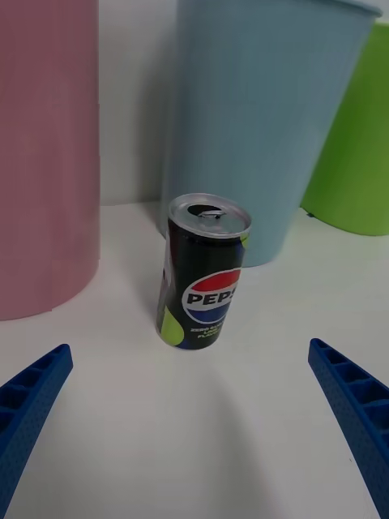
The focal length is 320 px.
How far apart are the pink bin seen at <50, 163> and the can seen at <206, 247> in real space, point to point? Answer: 106mm
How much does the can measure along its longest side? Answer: 112mm
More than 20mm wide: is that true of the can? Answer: Yep
